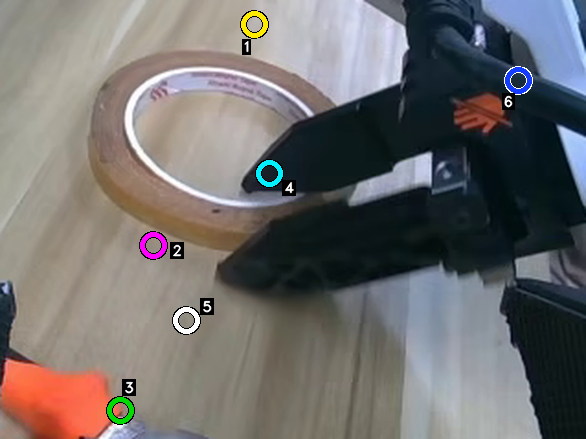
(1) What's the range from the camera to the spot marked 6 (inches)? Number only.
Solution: 5.0
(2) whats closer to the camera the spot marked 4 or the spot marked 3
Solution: spot marked 3
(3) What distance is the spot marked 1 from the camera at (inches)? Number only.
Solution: 14.3
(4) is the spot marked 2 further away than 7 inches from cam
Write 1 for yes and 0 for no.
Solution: 1
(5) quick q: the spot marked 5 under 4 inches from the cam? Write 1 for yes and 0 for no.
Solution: 0
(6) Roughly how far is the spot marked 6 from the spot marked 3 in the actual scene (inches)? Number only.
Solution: 5.0
